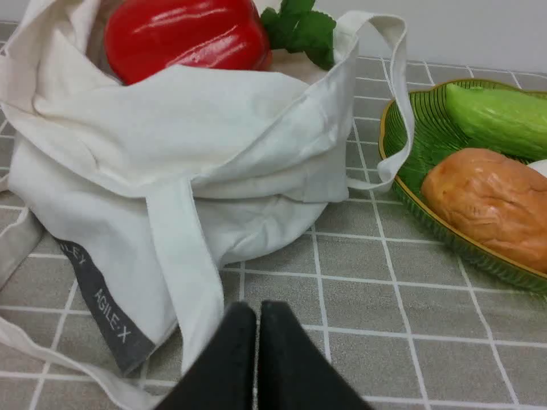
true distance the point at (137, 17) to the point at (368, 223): 202 millimeters.
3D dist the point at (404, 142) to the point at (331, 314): 154 millimeters.
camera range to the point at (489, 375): 289 millimeters.
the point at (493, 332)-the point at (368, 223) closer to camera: The point at (493, 332).
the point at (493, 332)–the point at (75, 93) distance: 273 millimeters.
